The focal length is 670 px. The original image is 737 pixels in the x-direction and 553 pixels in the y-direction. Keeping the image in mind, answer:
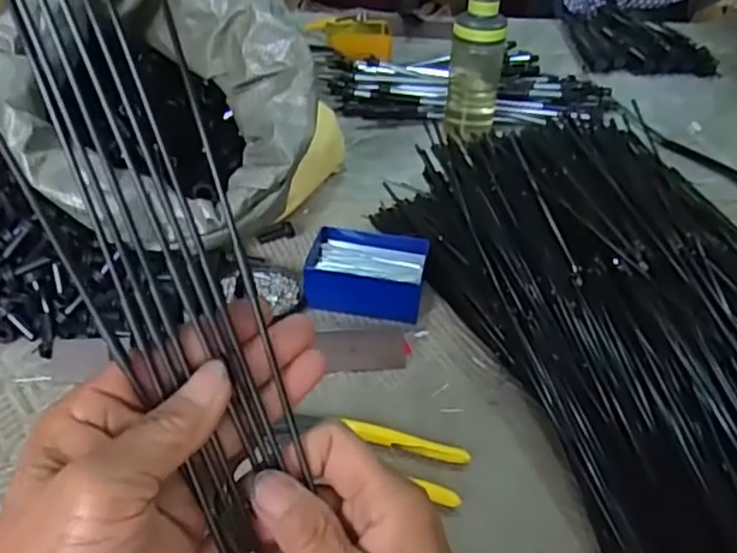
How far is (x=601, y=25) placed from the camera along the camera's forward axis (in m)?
1.489

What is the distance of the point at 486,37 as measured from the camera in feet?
2.932

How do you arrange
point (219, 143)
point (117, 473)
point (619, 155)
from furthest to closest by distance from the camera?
point (219, 143) > point (619, 155) > point (117, 473)

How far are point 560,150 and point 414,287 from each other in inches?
8.86

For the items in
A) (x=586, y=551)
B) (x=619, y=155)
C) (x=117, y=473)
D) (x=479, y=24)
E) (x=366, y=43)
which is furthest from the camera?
(x=366, y=43)

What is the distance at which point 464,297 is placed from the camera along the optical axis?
640 millimetres

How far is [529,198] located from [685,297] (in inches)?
7.20

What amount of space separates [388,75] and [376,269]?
1.651 ft

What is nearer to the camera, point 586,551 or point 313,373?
point 313,373

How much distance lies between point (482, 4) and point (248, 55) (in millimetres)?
355

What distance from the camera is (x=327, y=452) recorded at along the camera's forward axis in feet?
0.828

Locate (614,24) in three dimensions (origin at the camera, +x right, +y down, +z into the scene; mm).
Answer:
(542, -553, 1478)

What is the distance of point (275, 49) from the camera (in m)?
0.703

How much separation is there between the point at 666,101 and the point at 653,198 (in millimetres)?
664

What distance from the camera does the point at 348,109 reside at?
1.031m

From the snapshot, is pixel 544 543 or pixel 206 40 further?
pixel 206 40

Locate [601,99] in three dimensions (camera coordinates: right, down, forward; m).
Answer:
(0.382, -0.291, 1.102)

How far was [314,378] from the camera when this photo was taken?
25.9 centimetres

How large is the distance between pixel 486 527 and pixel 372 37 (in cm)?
97.5

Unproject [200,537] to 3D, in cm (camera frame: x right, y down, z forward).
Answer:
(-6.1, 9.4, 24.2)

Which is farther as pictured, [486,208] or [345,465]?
[486,208]

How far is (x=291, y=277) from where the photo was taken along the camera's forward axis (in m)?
0.662

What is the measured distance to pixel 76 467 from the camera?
0.642ft
